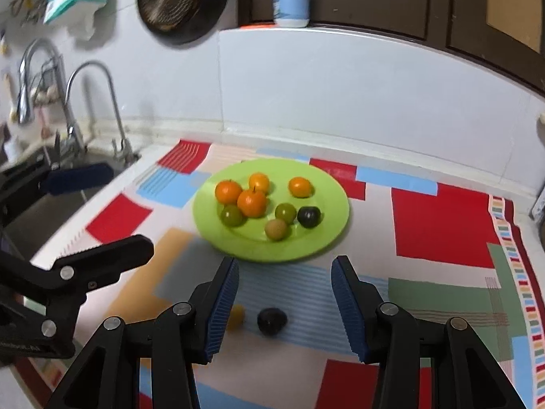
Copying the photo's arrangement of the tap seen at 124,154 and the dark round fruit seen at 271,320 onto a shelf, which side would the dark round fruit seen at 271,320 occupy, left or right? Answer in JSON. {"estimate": "right"}
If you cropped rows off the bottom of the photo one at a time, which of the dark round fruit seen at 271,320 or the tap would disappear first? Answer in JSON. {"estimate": "the dark round fruit"}
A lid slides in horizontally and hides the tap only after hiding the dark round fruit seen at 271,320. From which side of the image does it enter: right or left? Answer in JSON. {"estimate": "right"}
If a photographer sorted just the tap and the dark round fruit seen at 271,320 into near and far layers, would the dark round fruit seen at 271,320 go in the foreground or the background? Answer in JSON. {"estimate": "the foreground"}
